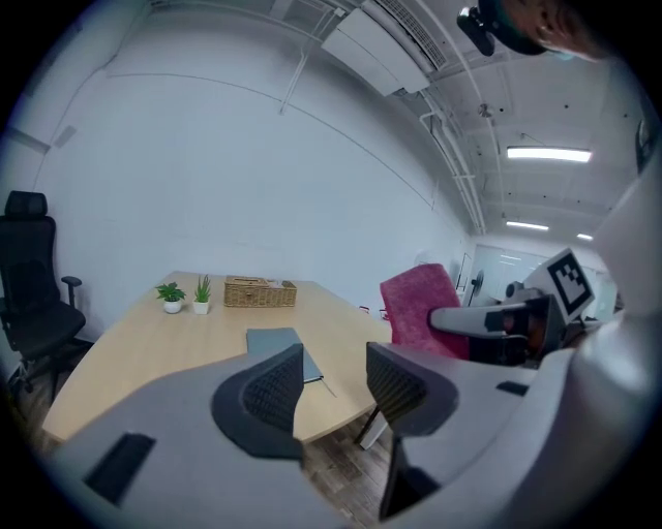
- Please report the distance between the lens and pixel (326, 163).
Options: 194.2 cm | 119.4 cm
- 119.4 cm
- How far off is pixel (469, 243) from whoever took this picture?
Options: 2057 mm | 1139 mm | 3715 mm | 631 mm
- 3715 mm
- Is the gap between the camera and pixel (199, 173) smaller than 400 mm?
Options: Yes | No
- No
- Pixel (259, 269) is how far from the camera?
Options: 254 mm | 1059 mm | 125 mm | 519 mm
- 1059 mm
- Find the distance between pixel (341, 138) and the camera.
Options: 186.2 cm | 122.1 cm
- 122.1 cm
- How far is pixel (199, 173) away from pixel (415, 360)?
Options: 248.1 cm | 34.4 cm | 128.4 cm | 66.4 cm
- 128.4 cm
